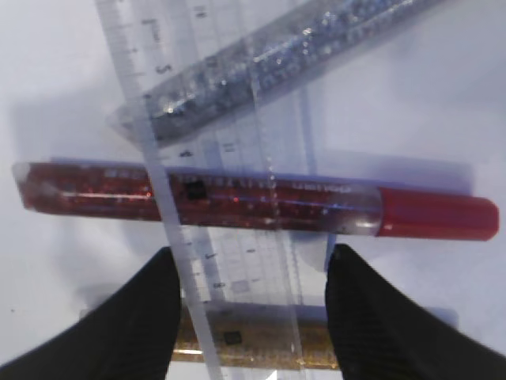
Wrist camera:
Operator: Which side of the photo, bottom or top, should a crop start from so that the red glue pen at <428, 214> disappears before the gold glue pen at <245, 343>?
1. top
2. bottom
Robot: 1
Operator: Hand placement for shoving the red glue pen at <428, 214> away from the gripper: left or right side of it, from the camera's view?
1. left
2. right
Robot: 1
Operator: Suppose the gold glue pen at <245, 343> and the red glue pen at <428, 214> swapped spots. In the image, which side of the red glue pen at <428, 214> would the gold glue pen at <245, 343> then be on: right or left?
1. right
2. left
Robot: 1
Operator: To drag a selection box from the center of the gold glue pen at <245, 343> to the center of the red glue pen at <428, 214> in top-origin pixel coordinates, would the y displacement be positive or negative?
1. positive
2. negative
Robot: 2
